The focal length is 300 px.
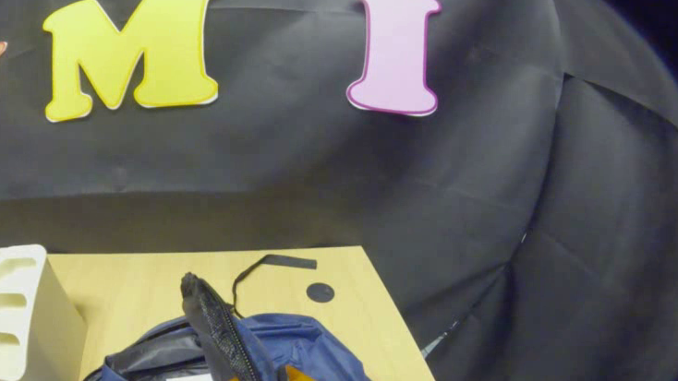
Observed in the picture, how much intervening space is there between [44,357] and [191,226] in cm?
40.9

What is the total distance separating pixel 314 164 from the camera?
0.557m

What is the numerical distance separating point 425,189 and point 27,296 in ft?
2.389

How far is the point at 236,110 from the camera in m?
0.484

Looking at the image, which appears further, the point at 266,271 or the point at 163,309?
the point at 266,271

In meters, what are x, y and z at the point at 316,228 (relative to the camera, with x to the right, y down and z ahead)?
(-0.048, 0.091, 0.649)

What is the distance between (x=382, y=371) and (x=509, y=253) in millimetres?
534

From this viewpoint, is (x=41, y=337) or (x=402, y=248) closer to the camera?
(x=41, y=337)

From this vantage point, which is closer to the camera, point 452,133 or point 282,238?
point 452,133

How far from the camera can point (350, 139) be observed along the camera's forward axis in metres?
0.545

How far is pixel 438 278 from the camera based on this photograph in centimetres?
74.3

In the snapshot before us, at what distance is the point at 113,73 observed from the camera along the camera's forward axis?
0.400 metres

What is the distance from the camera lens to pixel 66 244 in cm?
49.7

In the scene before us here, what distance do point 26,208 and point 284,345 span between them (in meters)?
0.670

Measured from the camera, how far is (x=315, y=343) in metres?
0.409

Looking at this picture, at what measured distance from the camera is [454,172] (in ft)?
2.029

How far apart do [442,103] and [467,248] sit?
1.301ft

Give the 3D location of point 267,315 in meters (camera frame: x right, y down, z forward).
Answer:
(-0.111, 0.227, 0.440)

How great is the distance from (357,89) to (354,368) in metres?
0.492

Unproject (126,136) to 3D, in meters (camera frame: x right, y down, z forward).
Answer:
(-0.368, -0.137, 0.454)

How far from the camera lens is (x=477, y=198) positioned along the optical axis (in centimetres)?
65.2
